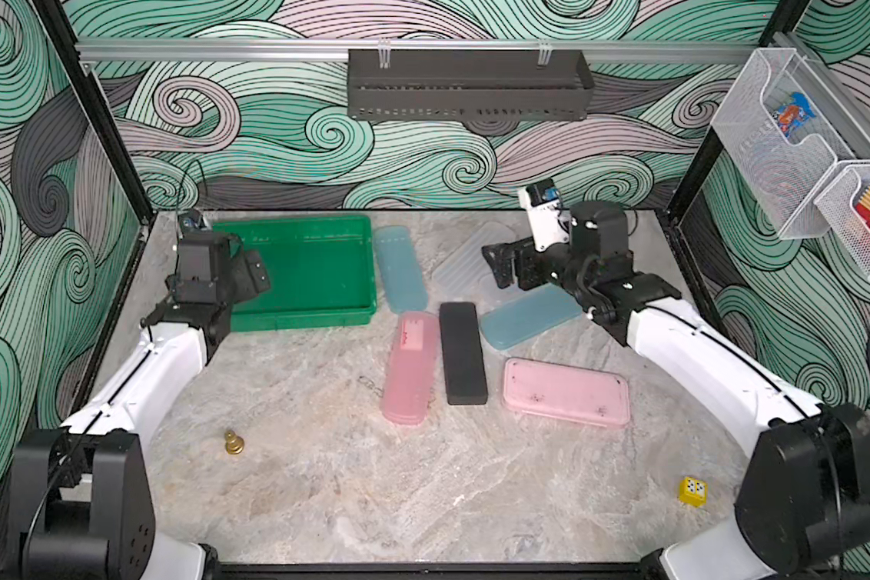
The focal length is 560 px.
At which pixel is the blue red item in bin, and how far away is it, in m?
(788, 115), 0.857 m
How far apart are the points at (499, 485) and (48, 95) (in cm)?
97.1
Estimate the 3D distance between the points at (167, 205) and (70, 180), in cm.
28.1
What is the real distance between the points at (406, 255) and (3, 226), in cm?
69.5
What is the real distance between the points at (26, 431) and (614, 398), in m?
0.94
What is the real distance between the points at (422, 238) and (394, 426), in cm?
42.2
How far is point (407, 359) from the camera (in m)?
1.01
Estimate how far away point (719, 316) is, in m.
1.12
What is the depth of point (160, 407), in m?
0.53
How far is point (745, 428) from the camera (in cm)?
48.1
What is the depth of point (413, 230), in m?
1.21
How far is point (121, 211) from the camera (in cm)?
118.5
